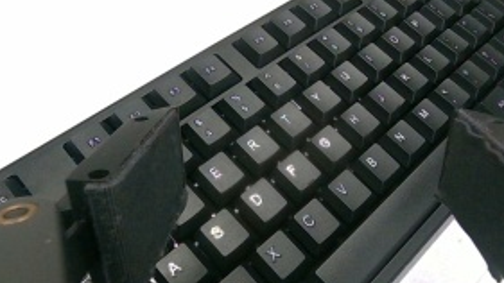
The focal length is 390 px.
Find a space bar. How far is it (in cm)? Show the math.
Location: (354, 264)
Endpoints: (373, 211), (405, 243)
Size in pixels = √((405 - 373)² + (243 - 211)²) = 45 px
Actual size ≈ 1.7 cm
Depth = focal length · actual size / size in pixels = 390 · 1.7 / 45 = 14.7 cm
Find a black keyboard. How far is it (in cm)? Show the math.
Location: (316, 101)
Endpoints: (245, 27), (393, 278)
Size in pixels = √((393 - 245)² + (278 - 27)²) = 291 px
Actual size ≈ 13.0 cm
Depth = focal length · actual size / size in pixels = 390 · 13.0 / 291 = 17.4 cm
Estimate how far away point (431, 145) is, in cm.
17.4
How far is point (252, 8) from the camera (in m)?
0.220
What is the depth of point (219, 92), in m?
0.170
